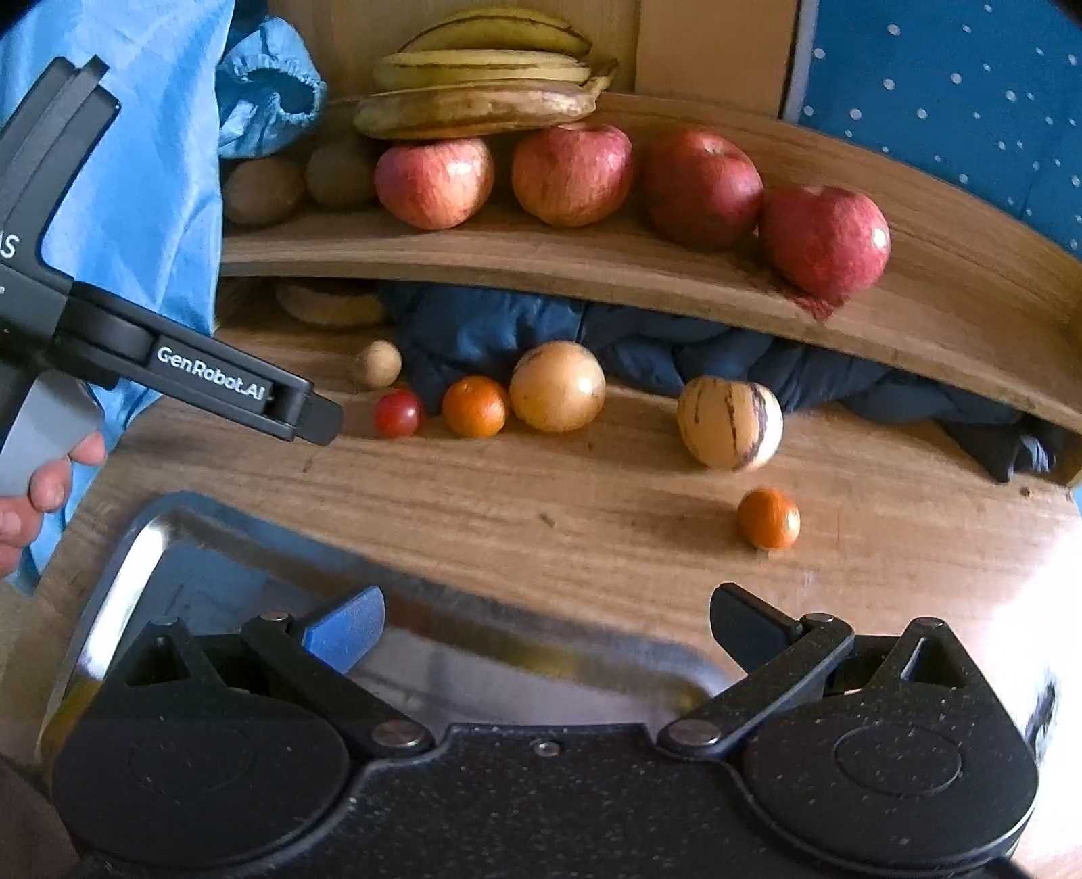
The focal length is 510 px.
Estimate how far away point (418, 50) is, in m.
0.21
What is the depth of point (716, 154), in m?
0.21
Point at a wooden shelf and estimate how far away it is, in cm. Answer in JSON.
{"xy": [541, 259], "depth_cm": 24.0}
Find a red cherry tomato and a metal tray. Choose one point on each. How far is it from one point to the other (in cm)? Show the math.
Red cherry tomato: pixel (397, 414), depth ≈ 24.6 cm
Metal tray: pixel (204, 560), depth ≈ 20.9 cm
Difference across the image ≈ 12.2 cm
Depth difference = 24.6 - 20.9 = 3.7 cm
Total distance = √(difference across the image² + depth difference²) = √(12.2² + 3.7²) = 12.7 cm
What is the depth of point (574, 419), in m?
0.24
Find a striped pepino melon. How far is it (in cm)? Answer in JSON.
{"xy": [729, 422], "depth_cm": 21.3}
